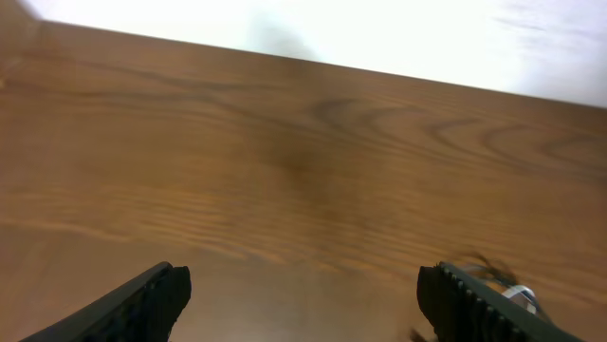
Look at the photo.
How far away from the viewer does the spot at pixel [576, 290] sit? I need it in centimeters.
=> Somewhere near 44.6 cm.
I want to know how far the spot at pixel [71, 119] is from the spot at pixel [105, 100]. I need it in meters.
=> Somewhere around 0.059 m.
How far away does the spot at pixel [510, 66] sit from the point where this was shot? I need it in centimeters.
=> Maybe 50.4 cm.
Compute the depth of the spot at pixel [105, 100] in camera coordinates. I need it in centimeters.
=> 51.0 cm.
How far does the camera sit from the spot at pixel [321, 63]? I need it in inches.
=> Around 22.1 in.
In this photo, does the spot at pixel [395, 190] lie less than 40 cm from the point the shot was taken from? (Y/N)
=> N
